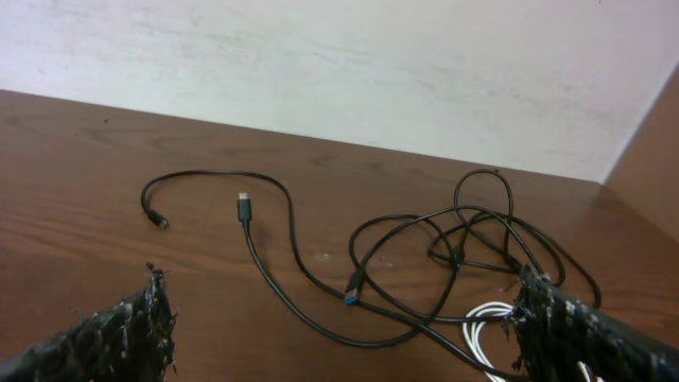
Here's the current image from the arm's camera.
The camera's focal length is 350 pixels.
The range from the camera to point [543, 54] is 21 inches.
Along the camera's viewing axis, point [512, 174] is 25 inches out.
Of point [214, 361] and point [187, 227], the camera is farther from point [187, 227].
